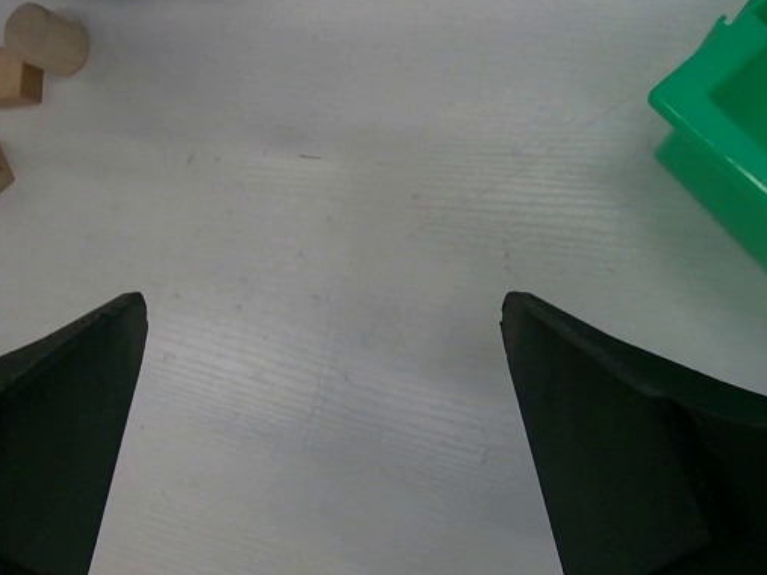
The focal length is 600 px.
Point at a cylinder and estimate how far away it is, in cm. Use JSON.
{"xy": [50, 41], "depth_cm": 30.3}
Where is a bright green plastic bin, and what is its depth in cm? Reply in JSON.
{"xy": [739, 150], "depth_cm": 14.8}
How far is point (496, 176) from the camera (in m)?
0.243
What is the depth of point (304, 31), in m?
0.279
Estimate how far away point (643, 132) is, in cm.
22.6
